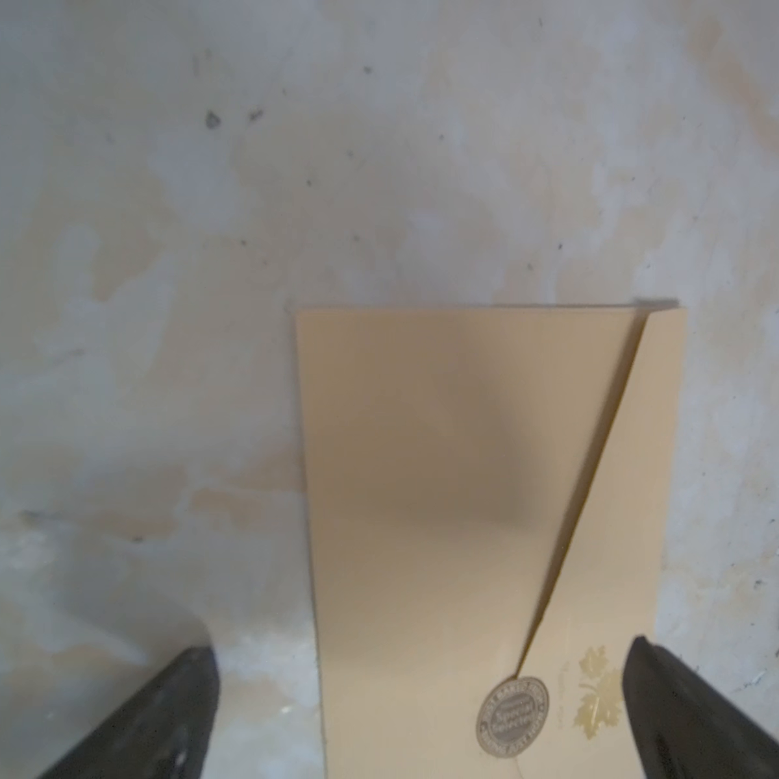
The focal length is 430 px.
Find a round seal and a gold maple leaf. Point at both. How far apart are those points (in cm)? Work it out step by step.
Round seal: at (515, 707), depth ≈ 12.9 cm
Gold maple leaf: at (601, 702), depth ≈ 14.3 cm
Difference across the image ≈ 3.2 cm
Depth difference = 14.3 − 12.9 = 1.4 cm
Distance = √(difference across the image² + depth difference²) = √(3.2² + 1.4²) = 3.5 cm
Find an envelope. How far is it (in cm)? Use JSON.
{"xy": [489, 426], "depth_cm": 11.0}
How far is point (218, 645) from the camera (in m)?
0.094
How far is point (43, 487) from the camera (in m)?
0.078
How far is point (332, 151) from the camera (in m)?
0.086
